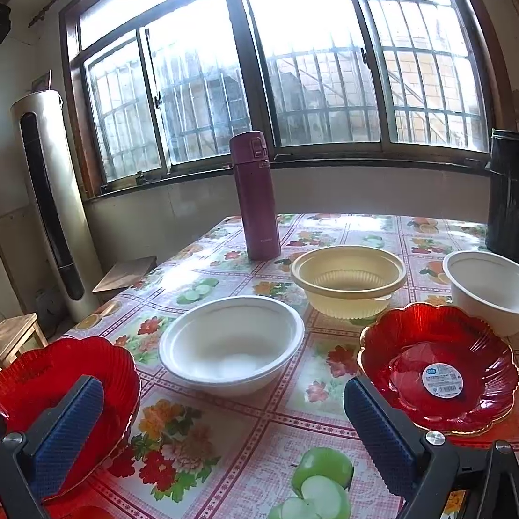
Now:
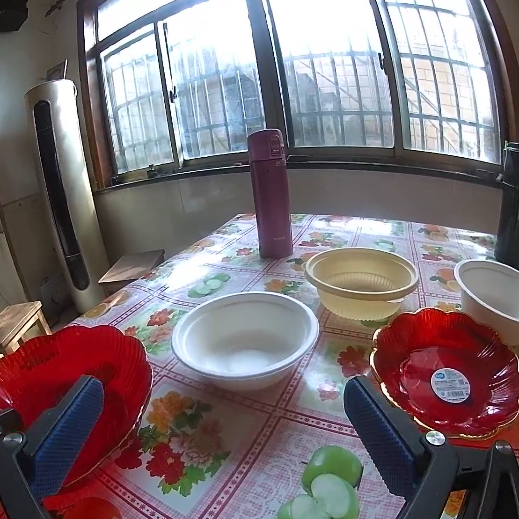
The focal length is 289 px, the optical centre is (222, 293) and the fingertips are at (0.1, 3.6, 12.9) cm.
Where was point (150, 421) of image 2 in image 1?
[142, 429]
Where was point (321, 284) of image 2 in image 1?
[306, 285]
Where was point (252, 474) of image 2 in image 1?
[242, 479]
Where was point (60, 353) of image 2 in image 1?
[53, 366]
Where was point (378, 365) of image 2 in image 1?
[366, 364]
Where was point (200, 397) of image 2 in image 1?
[190, 403]
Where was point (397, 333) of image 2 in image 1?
[385, 330]
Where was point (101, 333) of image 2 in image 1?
[91, 344]
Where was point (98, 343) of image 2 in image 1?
[89, 355]
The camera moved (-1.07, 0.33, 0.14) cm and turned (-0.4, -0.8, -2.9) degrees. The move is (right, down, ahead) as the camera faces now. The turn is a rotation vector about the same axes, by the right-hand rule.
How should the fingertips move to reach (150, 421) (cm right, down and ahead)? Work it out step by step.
In image 1: (142, 429)
Lens distortion: too large to triangulate
Depth by eye: about 22.3 cm
Right of the camera: about -6.1 cm
Down from the camera: about 10.8 cm
From the fingertips = (right, down, depth) - fingertips = (-6.1, 10.8, 22.3) - (0.1, 3.6, 12.9) = (-6.2, 7.2, 9.4) cm
Would the fingertips close on that exact spot? no
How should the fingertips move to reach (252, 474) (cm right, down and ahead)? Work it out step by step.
In image 1: (242, 479)
Lens distortion: too large to triangulate
Depth by eye: about 16.8 cm
Right of the camera: about 2.0 cm
Down from the camera: about 12.3 cm
From the fingertips = (right, down, depth) - fingertips = (2.0, 12.3, 16.8) - (0.1, 3.6, 12.9) = (1.9, 8.7, 3.9) cm
Would the fingertips close on that exact spot? no
